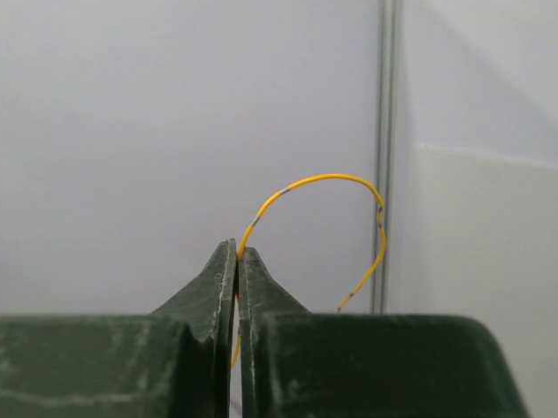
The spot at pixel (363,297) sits 956 millimetres from the camera.
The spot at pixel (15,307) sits 660 millimetres from the camera.
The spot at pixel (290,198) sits 822 millimetres from the camera.
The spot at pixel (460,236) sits 725 millimetres from the camera.
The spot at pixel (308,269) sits 876 millimetres from the camera.
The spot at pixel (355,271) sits 929 millimetres from the camera.
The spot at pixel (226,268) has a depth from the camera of 115 millimetres.
